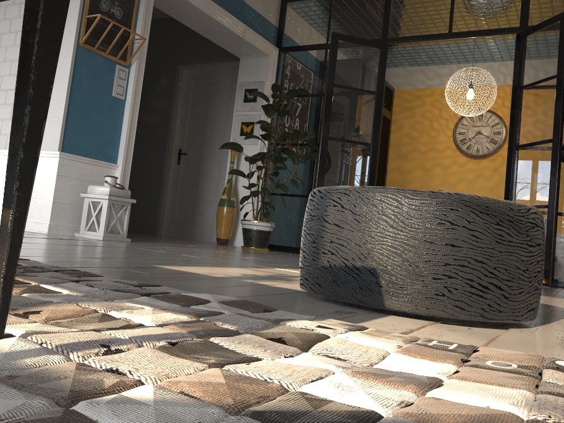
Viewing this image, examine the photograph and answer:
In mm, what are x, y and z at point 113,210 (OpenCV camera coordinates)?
(-1231, -8, 3982)

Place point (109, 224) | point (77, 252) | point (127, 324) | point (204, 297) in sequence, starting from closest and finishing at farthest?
point (127, 324) < point (204, 297) < point (77, 252) < point (109, 224)

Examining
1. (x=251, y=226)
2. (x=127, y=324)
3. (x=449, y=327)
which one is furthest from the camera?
(x=251, y=226)

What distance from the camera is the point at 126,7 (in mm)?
4334

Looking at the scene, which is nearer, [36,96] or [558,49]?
[36,96]

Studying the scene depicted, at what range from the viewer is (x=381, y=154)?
26.7 ft

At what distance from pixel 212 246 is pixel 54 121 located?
6.27 ft

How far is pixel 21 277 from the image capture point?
1.18 metres

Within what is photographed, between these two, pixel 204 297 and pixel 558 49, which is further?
pixel 558 49

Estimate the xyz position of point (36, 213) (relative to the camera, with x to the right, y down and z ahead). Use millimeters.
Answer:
(-1796, 11, 3976)

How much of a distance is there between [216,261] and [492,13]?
400 cm

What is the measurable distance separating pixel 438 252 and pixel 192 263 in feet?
4.68

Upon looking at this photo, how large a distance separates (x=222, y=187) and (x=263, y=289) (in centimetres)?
520

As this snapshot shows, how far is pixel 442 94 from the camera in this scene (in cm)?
810

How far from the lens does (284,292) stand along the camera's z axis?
5.73 feet

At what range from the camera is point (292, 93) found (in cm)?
560

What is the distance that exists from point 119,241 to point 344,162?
8.23ft

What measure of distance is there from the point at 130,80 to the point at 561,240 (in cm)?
393

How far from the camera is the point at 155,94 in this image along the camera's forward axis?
292 inches

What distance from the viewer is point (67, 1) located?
0.65m

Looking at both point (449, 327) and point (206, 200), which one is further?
point (206, 200)

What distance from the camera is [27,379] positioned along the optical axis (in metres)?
0.50

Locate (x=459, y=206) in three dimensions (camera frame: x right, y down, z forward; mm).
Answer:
(455, -14, 1407)
